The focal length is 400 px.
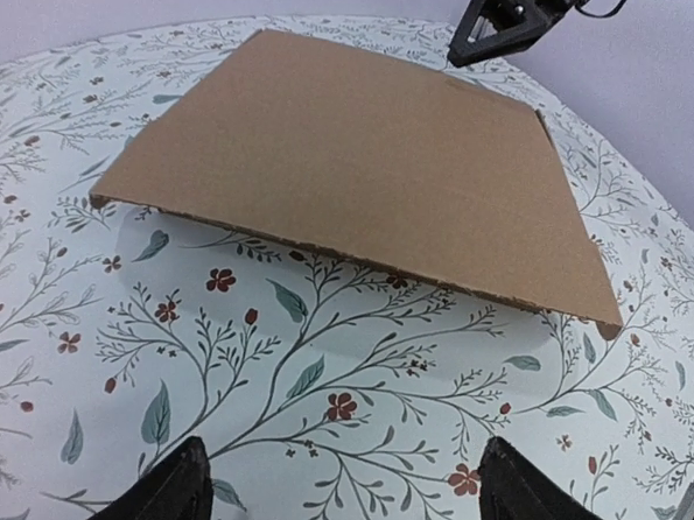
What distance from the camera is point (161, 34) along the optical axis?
1.354 ft

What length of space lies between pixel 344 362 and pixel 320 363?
0.01 m

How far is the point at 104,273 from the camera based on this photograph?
202 millimetres

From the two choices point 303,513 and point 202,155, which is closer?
point 303,513

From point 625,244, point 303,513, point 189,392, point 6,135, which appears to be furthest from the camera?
point 625,244

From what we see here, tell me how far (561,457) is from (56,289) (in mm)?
304

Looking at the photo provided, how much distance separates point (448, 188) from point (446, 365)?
0.314ft

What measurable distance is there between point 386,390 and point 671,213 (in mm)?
462

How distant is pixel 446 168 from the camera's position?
210 millimetres

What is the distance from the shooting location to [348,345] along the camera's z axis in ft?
0.68

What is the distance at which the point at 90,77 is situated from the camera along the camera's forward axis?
1.080 feet

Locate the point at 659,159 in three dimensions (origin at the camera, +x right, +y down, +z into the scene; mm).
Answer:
(452, -145, 441)

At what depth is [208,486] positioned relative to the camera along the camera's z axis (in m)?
0.09

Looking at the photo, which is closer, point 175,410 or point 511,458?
point 511,458

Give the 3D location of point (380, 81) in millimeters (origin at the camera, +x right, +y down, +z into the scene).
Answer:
(25, -130, 268)

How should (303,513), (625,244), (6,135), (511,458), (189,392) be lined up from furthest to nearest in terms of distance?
(625,244)
(6,135)
(189,392)
(303,513)
(511,458)

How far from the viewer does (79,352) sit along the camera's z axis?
0.560ft

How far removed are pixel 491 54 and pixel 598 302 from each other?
0.21 metres

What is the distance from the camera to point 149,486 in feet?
0.22

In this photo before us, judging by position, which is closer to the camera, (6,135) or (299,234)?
(299,234)

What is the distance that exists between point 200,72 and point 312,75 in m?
0.18

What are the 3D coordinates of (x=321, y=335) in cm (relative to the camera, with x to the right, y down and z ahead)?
(-1.4, 4.0, 20.8)

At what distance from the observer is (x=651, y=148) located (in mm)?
448
